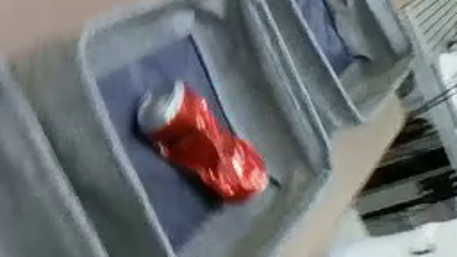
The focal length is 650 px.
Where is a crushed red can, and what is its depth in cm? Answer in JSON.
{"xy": [179, 122], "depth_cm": 51.7}
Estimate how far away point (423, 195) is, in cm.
211.1
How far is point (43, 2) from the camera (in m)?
0.478
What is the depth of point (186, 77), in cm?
60.8
